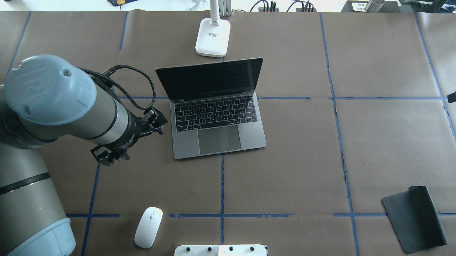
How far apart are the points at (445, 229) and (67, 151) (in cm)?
120.1
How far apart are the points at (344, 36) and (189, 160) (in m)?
0.78
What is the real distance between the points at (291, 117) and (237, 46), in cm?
35.8
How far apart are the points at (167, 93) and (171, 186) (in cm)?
33.3
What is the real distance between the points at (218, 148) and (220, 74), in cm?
27.7
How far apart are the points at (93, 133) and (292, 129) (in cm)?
65.7
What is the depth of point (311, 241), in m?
0.73
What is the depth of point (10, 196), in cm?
27.9
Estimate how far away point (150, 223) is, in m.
0.72
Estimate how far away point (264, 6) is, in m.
1.13
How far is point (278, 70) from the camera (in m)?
0.94
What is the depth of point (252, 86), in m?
0.90
